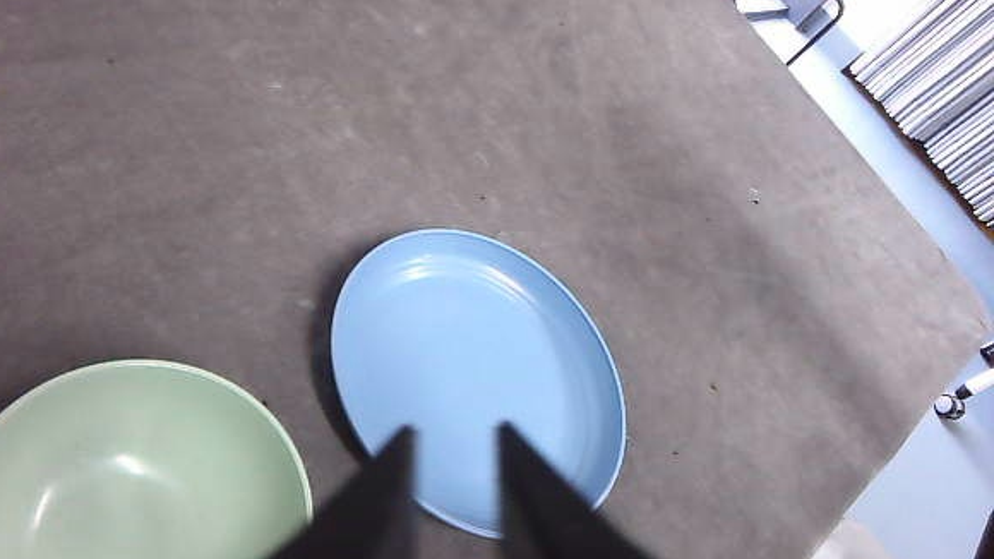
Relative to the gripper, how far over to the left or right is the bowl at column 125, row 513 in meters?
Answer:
left: 0.148 m
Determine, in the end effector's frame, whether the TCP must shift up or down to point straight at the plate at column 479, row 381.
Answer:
down
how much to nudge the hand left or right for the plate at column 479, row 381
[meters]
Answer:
right: 0.011 m
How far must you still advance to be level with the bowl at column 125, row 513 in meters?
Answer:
0.180 m
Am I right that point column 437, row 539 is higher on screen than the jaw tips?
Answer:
no
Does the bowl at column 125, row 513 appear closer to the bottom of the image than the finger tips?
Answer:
yes
